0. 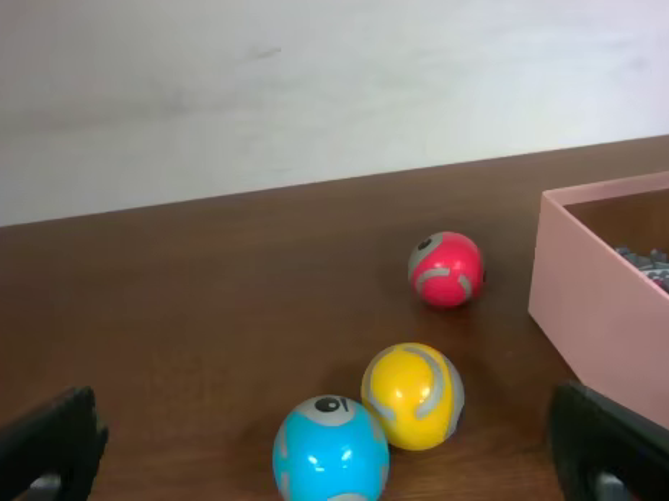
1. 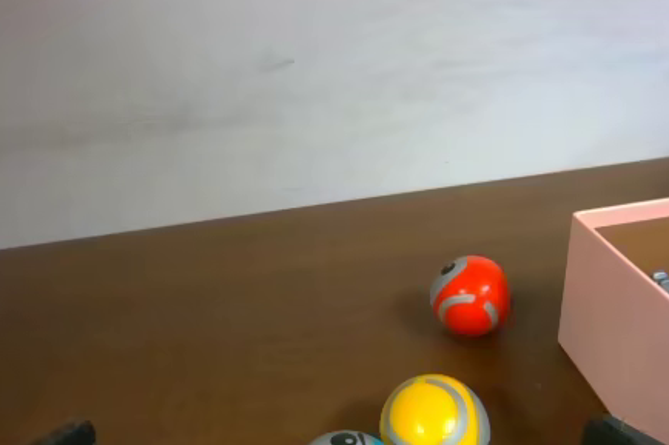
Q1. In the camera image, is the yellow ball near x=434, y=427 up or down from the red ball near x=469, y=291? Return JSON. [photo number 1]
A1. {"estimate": "down"}

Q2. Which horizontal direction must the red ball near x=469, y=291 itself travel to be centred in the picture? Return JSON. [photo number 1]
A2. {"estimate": "left"}

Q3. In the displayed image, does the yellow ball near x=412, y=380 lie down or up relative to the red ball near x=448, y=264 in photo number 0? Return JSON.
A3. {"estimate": "down"}

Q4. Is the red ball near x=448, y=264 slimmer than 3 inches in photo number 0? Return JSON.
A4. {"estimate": true}

